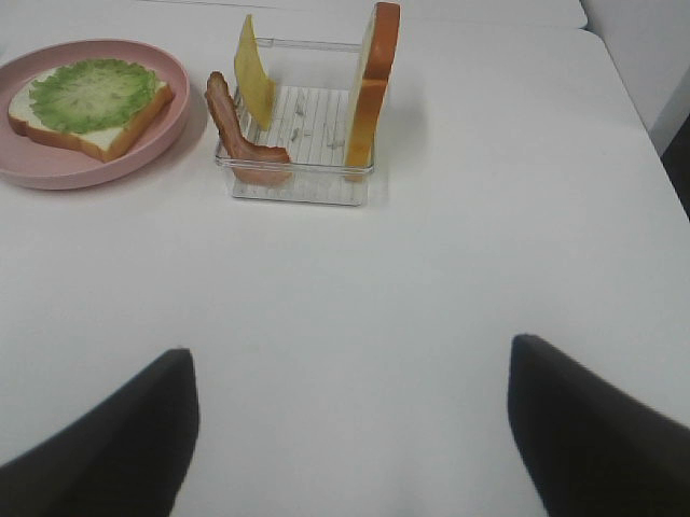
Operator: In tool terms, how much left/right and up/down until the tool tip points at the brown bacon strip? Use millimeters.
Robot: Left: 93 mm and up: 17 mm.
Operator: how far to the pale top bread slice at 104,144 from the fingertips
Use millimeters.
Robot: Roughly 433 mm.
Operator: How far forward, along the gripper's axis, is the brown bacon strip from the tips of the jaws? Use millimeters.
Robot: Roughly 352 mm.
